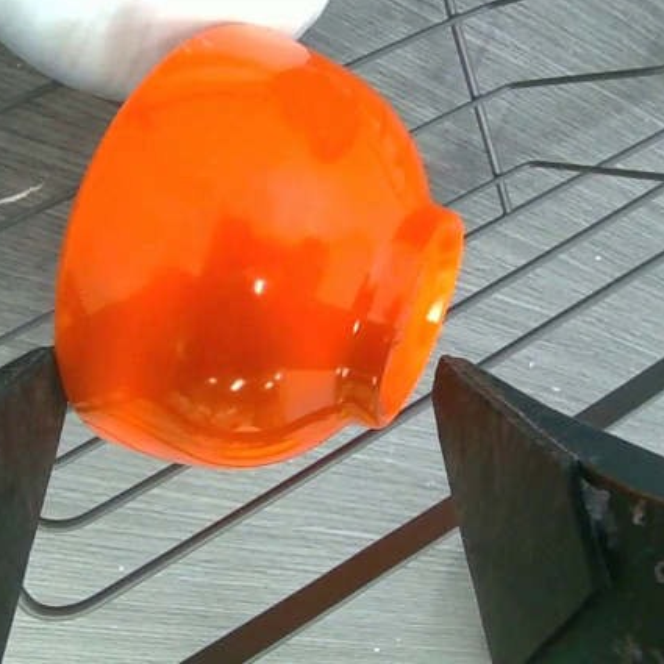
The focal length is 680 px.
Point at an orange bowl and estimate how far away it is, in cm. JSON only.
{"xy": [261, 250], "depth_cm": 12.5}
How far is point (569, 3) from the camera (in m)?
0.27
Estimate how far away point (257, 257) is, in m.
0.12
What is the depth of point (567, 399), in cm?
32.5
